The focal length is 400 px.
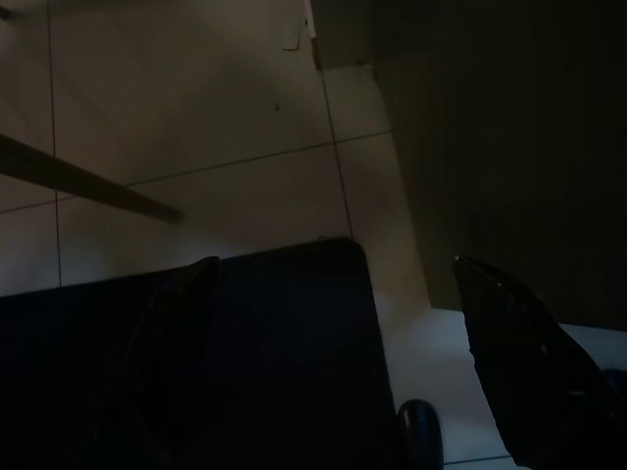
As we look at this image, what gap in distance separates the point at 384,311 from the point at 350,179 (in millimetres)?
238

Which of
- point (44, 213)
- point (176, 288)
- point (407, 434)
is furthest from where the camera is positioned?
point (44, 213)

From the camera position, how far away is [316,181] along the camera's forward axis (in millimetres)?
718

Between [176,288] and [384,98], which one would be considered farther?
[384,98]

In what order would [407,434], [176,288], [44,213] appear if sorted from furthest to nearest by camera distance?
[44,213], [407,434], [176,288]

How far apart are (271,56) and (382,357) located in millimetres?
596

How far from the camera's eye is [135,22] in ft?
2.818

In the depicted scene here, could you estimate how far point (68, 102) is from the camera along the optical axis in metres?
0.829

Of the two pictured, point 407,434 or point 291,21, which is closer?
point 407,434

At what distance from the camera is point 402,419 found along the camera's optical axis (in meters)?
0.631

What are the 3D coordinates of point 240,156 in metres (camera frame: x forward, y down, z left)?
(0.748, -0.145, 0.143)

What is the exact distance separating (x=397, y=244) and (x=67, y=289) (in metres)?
0.614

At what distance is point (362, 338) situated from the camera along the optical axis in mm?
660

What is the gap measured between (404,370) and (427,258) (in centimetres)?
18.7

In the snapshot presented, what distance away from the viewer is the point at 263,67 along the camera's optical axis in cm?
77.6

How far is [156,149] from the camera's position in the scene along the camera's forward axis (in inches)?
31.30

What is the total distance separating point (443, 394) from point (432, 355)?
0.199 feet

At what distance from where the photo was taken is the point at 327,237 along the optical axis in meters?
0.699

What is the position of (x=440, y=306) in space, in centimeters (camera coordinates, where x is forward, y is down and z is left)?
(61.5, 11.4, -19.0)

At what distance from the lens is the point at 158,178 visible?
776mm

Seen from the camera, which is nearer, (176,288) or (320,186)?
(176,288)

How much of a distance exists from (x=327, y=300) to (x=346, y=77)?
1.344 feet

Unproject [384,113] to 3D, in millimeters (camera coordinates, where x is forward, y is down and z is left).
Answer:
(720, -218, -122)
